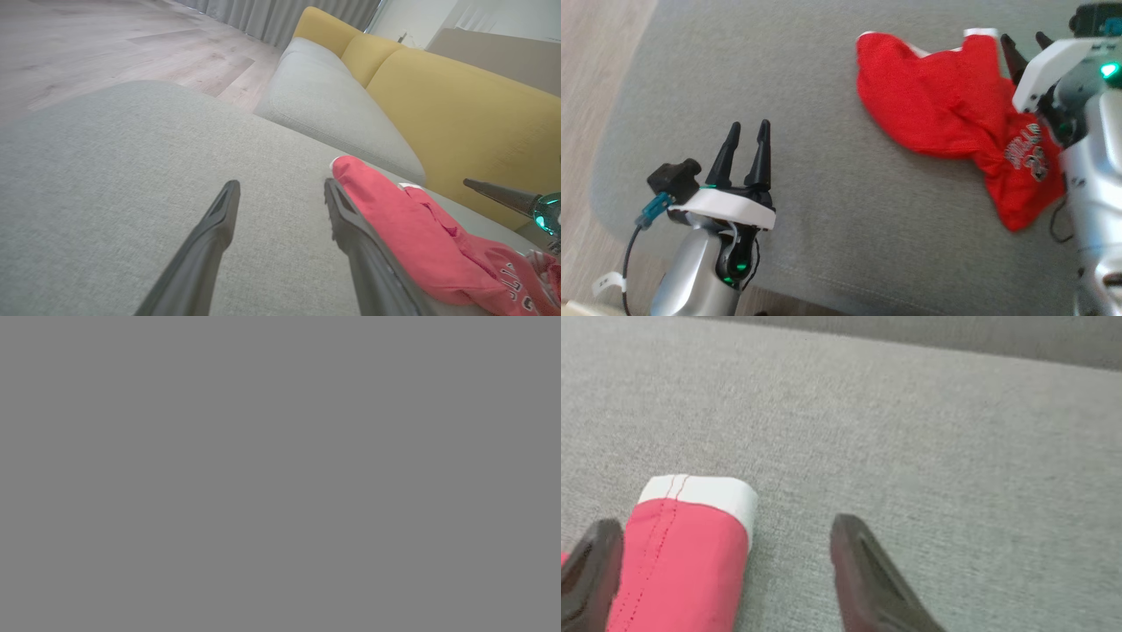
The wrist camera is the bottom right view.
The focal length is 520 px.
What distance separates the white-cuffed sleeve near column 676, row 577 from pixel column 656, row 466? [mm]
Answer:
Somewhere around 72 millimeters.
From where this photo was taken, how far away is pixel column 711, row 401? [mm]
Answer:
Roughly 233 millimeters.
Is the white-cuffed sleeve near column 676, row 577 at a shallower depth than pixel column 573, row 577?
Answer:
no
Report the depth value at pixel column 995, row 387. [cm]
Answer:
Pixel column 995, row 387 sits about 24.9 centimeters away.
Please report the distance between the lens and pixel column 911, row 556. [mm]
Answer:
185 millimeters or so.
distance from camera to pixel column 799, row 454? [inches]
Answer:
I'd say 8.4 inches.
